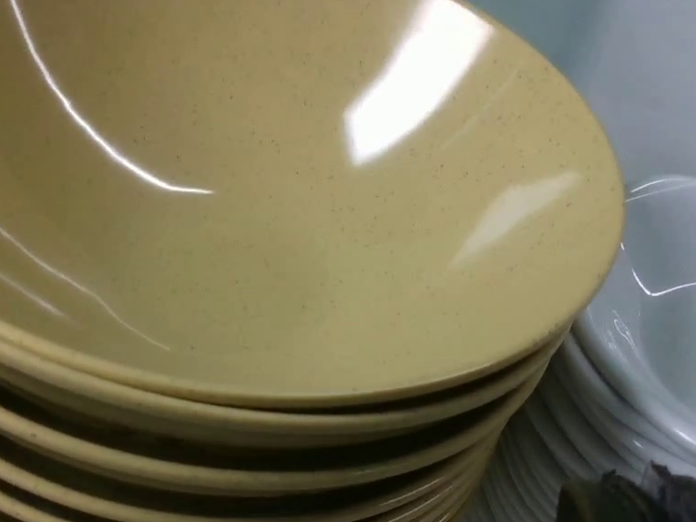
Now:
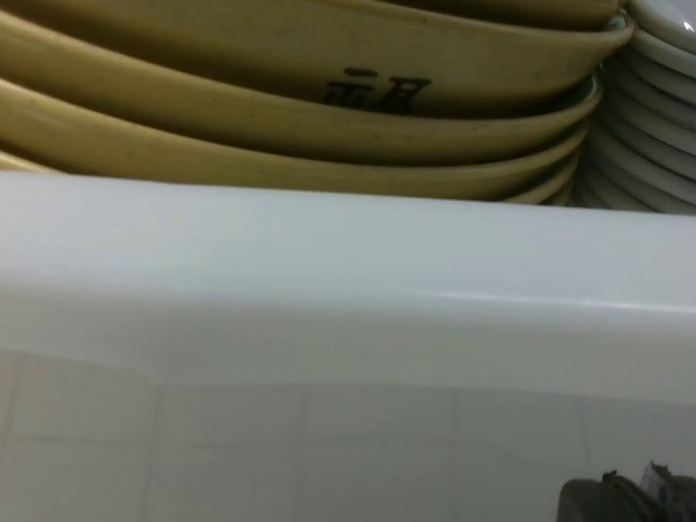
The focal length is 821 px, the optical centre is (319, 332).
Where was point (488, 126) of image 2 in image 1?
[423, 485]
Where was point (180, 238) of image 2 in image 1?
out of view
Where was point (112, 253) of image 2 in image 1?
out of view
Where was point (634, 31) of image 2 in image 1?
[566, 350]
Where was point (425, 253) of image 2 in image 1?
out of view
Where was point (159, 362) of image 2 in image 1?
out of view
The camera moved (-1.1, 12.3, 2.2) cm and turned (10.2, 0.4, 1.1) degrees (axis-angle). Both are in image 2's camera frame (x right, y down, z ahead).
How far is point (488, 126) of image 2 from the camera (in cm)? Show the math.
Match in image 1: (423, 485)
Lens distortion: small
Without the rotation = (423, 485) rotated by (-10.2, -0.4, -1.1) degrees = (427, 641)
Parallax in y = 641 - 126 = 515 px
Pixels from centre = 641 - 332 = 309 px
Depth = (focal length * move down - pixels from centre * move ahead) / parallax = (821 * 12.3 - 309 * 2.2) / 515 = (10098.3 - 679.8) / 515 = 9418.5 / 515 = 18.3 cm
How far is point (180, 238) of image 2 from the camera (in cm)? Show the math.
Match in image 1: out of view, so can't triangulate
Depth ~ 12.8 cm
